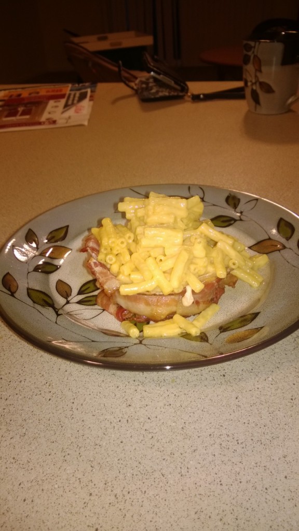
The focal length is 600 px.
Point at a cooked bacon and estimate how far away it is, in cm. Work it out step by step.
Pixel: (148, 301)
Edge pixels: (98, 284), (216, 303)
Size in the image = sqrt((216 - 98)**2 + (303 - 284)**2) = 120 px
True size ~ 10.5 cm
Distance = focal length * true size / size in the image = 600 * 10.5 / 120 = 52.5 cm
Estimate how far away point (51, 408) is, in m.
0.46
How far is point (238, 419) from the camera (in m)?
0.44
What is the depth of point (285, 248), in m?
0.57
